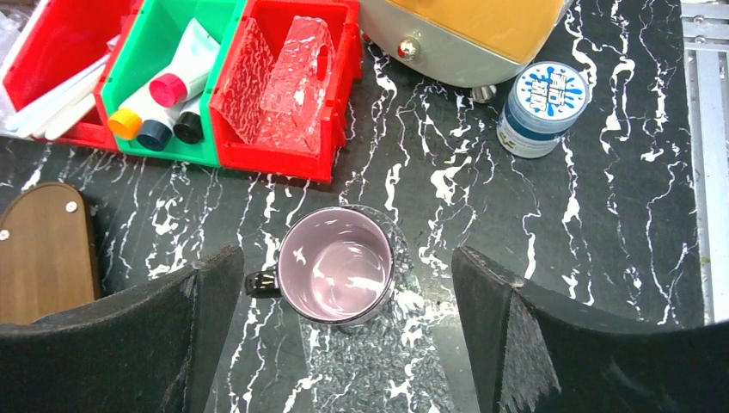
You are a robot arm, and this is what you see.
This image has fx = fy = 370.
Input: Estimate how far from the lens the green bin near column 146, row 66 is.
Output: 406mm
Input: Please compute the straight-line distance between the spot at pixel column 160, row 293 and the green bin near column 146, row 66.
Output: 409mm
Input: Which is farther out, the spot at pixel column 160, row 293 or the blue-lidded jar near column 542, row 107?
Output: the blue-lidded jar near column 542, row 107
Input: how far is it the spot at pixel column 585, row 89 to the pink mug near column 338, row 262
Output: 272mm
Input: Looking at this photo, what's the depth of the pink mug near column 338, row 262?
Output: 365mm
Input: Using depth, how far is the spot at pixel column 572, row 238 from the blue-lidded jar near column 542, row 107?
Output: 127mm
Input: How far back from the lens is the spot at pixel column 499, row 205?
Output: 369mm
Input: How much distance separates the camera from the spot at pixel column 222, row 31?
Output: 429mm
